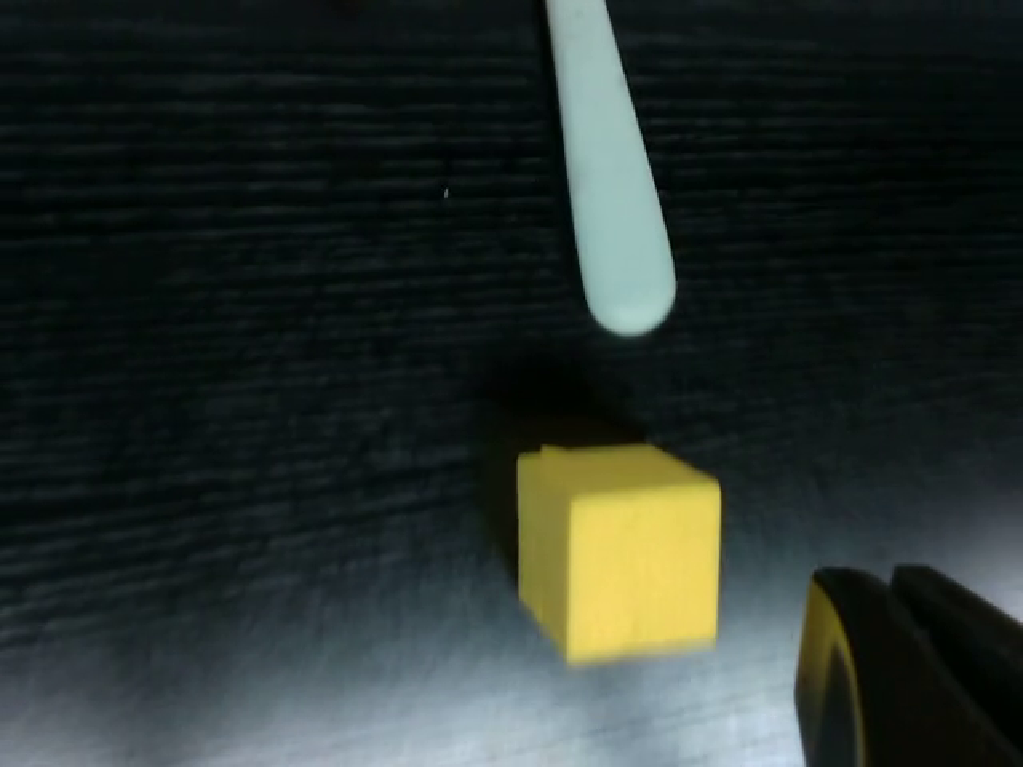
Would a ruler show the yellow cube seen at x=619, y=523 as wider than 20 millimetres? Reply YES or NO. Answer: YES
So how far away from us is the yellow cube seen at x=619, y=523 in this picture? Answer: The camera is 211 millimetres from the yellow cube seen at x=619, y=523.
